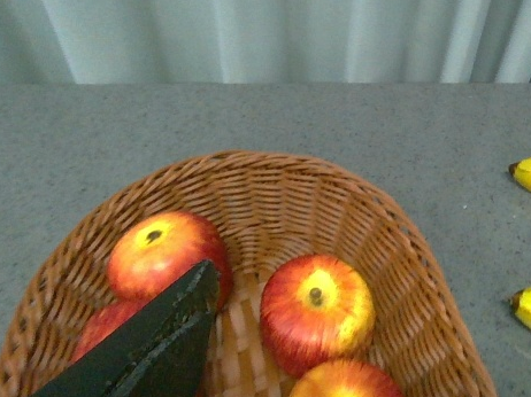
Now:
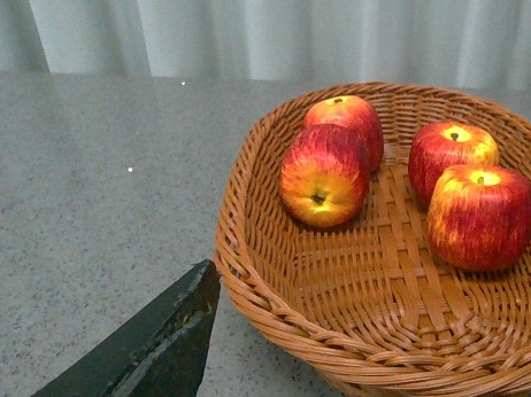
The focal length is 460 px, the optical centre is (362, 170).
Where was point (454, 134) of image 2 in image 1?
[315, 291]
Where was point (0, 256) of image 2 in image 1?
out of view
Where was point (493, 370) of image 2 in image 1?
out of view
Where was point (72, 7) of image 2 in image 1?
out of view
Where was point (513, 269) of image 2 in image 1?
out of view
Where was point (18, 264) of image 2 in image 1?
out of view
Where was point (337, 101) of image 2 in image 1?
[152, 237]
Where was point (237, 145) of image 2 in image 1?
[44, 238]
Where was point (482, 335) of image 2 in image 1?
out of view
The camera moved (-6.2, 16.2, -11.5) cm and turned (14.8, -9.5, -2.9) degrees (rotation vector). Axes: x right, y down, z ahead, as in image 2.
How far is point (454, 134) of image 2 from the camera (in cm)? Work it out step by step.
In image 1: (315, 291)
Lens distortion: small
With the camera's turn undone = (315, 291) rotated by (-14.8, 9.5, 2.9) degrees = (381, 429)
Parallax in y = 429 − 134 = 295 px
Pixels from centre = 429 − 170 = 259 px
Depth = (focal length × move down − pixels from centre × move ahead) / parallax = (460 × 16.2 − 259 × (-11.5)) / 295 = (7452 − (-2978.5)) / 295 = 10430.5 / 295 = 35.4 cm
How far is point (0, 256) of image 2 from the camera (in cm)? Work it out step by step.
In image 1: out of view, so can't triangulate
Estimated depth ≈ 32.3 cm
